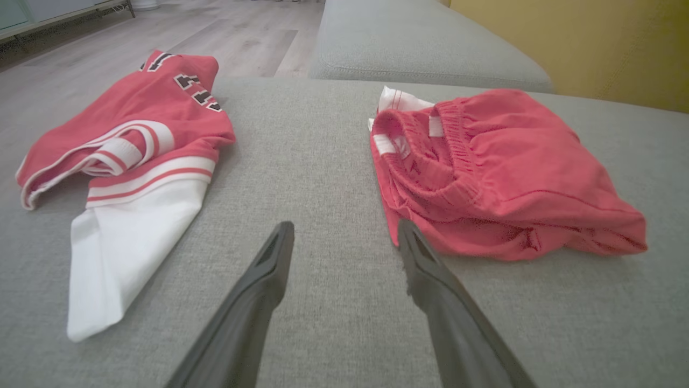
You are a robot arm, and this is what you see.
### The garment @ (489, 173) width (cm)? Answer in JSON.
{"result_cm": 15.2}

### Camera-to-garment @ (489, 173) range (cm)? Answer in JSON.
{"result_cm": 16.9}

